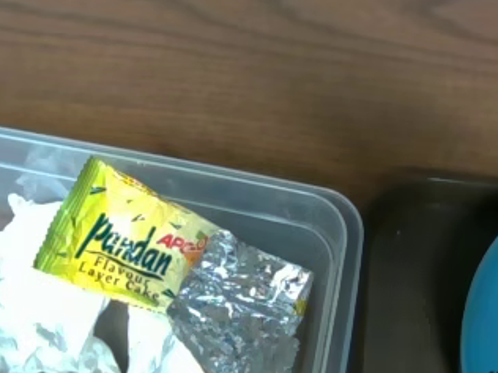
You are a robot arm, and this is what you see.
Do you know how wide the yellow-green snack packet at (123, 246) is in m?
0.06m.
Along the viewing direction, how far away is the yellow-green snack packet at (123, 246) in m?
0.24m.
